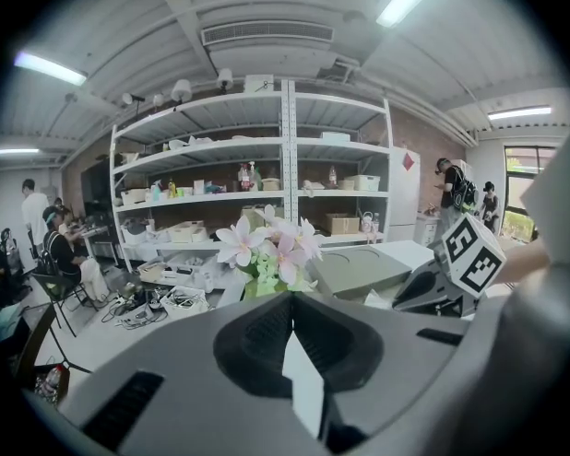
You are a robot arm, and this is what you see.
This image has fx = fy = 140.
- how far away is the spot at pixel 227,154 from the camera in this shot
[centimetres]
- 121.0 cm.
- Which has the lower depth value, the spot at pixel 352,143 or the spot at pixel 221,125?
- The spot at pixel 352,143.
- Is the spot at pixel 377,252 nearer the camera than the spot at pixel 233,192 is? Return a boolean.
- True
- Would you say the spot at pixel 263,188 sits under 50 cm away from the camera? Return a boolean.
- False
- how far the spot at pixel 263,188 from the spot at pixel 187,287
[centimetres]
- 113.4 cm.
